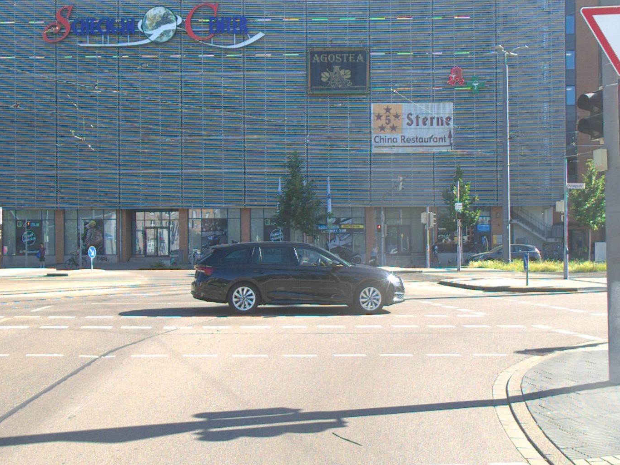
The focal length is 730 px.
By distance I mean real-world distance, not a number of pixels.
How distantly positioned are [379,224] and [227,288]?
133ft

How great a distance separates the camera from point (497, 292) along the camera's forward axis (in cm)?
2193

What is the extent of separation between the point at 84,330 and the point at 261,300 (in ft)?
13.6

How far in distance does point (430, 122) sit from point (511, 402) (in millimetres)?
56965

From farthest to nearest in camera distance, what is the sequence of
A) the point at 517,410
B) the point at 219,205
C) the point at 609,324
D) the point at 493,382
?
the point at 219,205 → the point at 609,324 → the point at 493,382 → the point at 517,410

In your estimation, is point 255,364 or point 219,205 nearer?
point 255,364

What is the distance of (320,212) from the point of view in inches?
2149

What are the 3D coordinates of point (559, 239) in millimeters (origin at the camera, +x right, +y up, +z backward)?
(21451, -613, -63884)

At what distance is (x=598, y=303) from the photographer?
18.1 metres

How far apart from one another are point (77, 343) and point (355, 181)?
2077 inches

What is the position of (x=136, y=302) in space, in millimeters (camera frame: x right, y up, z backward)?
(-4221, -1623, -17645)

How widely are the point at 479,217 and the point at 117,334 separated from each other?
54.6 m

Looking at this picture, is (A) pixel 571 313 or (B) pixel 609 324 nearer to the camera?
(B) pixel 609 324

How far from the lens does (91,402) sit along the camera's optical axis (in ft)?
22.8

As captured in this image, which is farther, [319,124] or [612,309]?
[319,124]

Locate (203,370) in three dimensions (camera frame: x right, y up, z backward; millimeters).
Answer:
(-1283, -1587, -8815)

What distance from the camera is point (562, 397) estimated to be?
748 centimetres

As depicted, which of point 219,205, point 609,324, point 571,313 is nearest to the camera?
point 609,324

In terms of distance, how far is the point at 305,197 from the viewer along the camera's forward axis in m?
54.1

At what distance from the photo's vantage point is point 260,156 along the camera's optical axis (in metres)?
62.6

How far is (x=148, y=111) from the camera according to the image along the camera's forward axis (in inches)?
2463

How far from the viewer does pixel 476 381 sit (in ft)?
28.0

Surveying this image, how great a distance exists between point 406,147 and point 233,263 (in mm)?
49077
